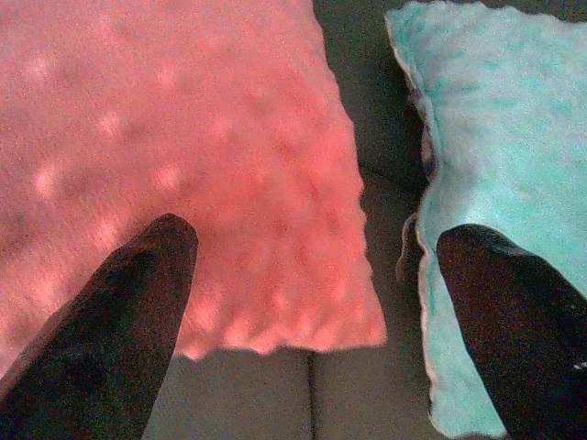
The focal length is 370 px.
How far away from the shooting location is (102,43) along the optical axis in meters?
0.11

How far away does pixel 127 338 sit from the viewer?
0.213 feet

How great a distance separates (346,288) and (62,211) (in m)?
0.11

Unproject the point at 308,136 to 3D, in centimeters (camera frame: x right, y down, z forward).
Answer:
(0.6, -3.1, 14.4)

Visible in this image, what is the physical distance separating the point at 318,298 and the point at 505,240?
78mm

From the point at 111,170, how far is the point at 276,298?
0.229ft

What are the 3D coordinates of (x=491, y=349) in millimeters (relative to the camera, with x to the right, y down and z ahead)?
(42, 28, 79)

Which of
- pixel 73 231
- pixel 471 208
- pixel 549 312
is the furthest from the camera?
pixel 471 208

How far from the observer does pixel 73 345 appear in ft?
0.19

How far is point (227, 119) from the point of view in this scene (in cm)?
12.4

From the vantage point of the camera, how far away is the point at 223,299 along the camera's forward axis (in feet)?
0.39

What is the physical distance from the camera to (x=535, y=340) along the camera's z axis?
6.6 cm

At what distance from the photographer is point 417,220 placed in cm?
21.9

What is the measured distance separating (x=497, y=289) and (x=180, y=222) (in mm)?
75

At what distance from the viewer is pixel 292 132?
0.14m

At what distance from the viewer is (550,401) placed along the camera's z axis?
0.06 m

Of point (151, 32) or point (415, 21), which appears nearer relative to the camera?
point (151, 32)

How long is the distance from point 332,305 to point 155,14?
0.410 feet

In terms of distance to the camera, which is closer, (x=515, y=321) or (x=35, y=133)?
(x=515, y=321)

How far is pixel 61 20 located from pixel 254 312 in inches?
4.31

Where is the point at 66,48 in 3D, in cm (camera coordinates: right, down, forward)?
(-6.7, -4.9, 10.8)

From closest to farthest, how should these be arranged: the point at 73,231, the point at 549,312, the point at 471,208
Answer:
the point at 549,312 → the point at 73,231 → the point at 471,208
